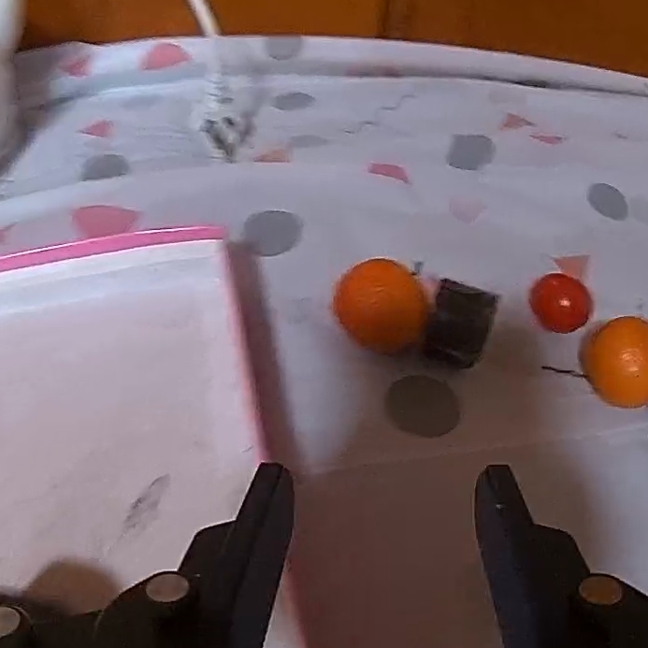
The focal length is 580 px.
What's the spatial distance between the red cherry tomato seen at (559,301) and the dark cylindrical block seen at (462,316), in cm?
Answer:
6.1 cm
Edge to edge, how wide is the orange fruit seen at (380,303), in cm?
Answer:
3.4 cm
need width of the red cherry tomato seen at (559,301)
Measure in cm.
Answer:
3.0 cm
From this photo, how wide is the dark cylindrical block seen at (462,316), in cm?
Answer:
2.4 cm
